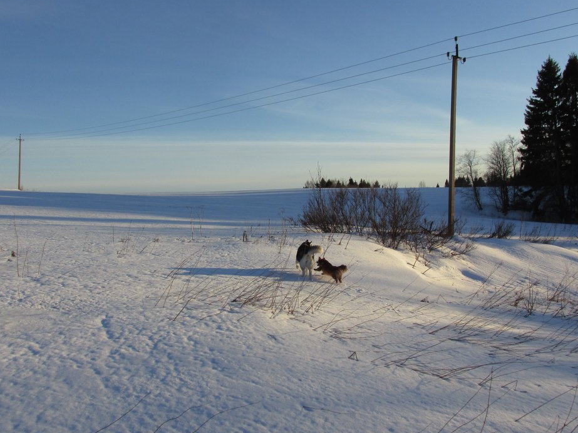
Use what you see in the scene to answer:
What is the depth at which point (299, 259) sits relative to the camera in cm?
673

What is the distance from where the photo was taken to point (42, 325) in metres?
3.81

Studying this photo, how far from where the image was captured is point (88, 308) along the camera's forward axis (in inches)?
171

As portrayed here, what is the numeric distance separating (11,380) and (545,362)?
179 inches

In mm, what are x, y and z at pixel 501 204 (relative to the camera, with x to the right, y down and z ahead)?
(19236, -1087, 37540)

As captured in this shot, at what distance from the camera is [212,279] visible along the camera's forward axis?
6007 millimetres

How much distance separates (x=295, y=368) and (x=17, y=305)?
318cm

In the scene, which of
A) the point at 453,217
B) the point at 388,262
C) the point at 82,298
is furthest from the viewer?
the point at 453,217

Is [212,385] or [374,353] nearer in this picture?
[212,385]

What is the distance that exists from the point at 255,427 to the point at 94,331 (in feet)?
6.74

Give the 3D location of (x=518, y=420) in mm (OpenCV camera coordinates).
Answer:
(1454, 1296, 2631)

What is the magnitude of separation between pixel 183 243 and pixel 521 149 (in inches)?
1387

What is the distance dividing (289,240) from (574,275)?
8.06 meters

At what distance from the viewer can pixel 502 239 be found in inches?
630

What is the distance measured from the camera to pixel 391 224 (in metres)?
12.2

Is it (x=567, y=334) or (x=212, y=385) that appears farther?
(x=567, y=334)

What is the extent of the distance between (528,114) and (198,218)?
3072 centimetres

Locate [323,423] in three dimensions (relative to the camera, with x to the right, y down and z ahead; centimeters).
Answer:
(20, 122, 243)

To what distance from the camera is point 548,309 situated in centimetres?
772

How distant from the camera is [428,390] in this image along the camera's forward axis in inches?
118

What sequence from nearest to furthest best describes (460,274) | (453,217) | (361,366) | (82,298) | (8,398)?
(8,398), (361,366), (82,298), (460,274), (453,217)

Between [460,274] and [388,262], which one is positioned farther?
[460,274]

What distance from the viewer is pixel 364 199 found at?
1334 centimetres
